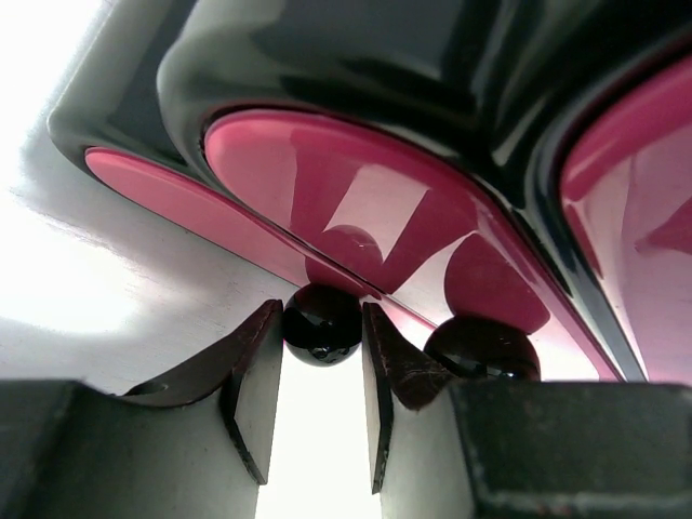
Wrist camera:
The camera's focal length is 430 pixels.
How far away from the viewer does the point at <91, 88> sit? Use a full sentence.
From the lens, the point at <91, 88> is about 9.3 centimetres away.
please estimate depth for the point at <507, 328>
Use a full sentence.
The point at <507, 328> appears at a camera distance of 10.4 centimetres.
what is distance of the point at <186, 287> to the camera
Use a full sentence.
From where the picture was taken, the point at <186, 287> is about 15.0 centimetres away.
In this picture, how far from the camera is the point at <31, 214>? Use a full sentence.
From where the picture was taken, the point at <31, 214> is about 11.5 centimetres away.
